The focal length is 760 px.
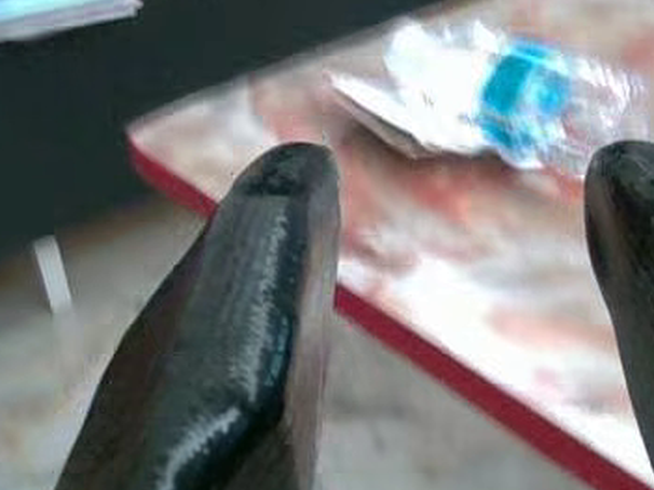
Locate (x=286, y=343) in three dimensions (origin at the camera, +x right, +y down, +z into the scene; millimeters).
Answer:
(-3, 8, 62)

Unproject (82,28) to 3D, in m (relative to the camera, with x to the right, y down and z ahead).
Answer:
(-0.329, -0.291, 1.004)

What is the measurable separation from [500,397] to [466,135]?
0.142m

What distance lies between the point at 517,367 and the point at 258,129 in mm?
199

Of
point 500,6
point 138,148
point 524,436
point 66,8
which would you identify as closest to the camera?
point 524,436

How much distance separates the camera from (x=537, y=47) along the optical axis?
0.342 meters

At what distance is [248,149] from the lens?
37.7 cm

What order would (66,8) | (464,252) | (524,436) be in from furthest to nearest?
(66,8), (464,252), (524,436)

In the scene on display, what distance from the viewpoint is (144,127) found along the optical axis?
0.401m

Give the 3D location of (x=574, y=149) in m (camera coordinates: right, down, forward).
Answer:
(0.114, -0.044, 0.343)

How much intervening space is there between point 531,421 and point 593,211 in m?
0.165

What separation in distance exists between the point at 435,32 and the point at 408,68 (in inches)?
1.01

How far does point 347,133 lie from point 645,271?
319 mm

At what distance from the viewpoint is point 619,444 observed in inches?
9.11

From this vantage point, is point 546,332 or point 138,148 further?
point 138,148

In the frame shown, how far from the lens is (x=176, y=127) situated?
39.9cm

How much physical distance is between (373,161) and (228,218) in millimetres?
298

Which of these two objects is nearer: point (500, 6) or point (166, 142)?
point (166, 142)

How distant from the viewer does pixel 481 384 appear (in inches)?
10.14

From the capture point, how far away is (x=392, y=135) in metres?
0.360

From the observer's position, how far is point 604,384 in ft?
0.822

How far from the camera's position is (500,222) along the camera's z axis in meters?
0.325

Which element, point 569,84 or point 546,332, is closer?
point 546,332
